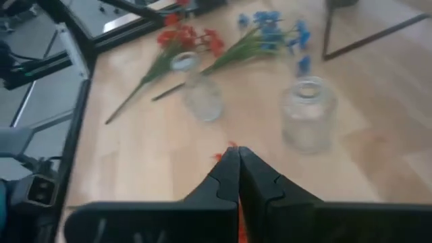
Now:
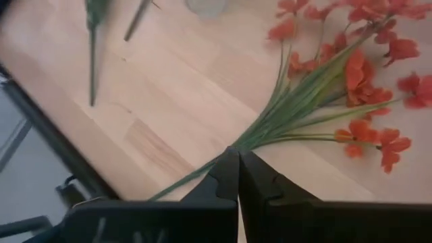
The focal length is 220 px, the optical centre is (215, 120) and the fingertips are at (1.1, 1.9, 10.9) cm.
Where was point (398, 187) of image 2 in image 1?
out of view
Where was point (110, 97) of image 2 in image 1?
[116, 127]
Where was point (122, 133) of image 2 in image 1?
[103, 153]
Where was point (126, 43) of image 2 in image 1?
[152, 102]
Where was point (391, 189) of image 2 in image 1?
out of view
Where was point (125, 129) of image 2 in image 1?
[107, 152]
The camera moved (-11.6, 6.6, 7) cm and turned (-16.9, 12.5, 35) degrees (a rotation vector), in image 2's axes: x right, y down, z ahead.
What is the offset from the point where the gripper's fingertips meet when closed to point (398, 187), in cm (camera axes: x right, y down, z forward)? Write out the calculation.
In image 1: out of view, so can't triangulate
Estimated depth ~ 19.3 cm
Right of the camera ~ 16.3 cm
Down from the camera ~ 6.0 cm
From the fingertips = (right, down, depth) - fingertips = (16.3, 6.0, 19.3) - (1.1, 1.9, 10.9) = (15.2, 4.1, 8.4) cm
Is that point where the fingertips would close? no
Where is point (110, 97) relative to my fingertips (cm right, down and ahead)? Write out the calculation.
In image 1: (116, 127)
Lens distortion: small
Corrected for the turn = (116, 127) rotated by (16.9, -12.5, -35) degrees = (60, 141)
Shift in x = 60 - 110 = -50 px
Pixels from centre = 60 - 215 = -155 px
Depth = (focal length * move right - pixels from centre * move ahead) / shift = (220 * (-11.6) - (-155) * 7) / (-50) = (-2552 - (-1085)) / (-50) = -1467 / (-50) = 29.3 cm
Right of the camera = (x - centre x) * depth / focal length = (110 - 215) * 29.3 / 220 = -14.0 cm
Down from the camera = (y - centre y) * depth / focal length = (97 - 120) * 29.3 / 220 = -3.1 cm
From the fingertips = (right, down, depth) - fingertips = (-14.0, -3.1, 29.3) - (1.1, 1.9, 10.9) = (-15.1, -5.0, 18.4) cm
Is that point where the fingertips would close? no
